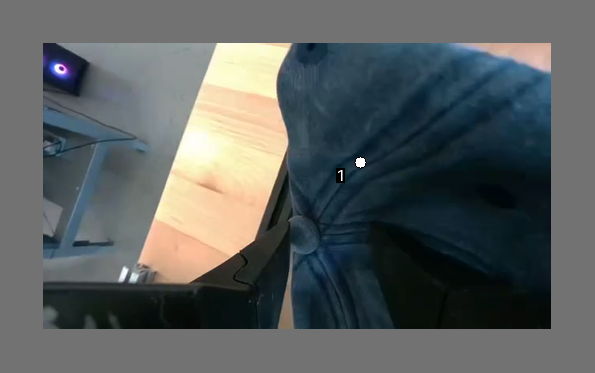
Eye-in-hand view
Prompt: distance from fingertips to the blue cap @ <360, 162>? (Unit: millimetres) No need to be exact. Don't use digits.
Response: thirty-four millimetres

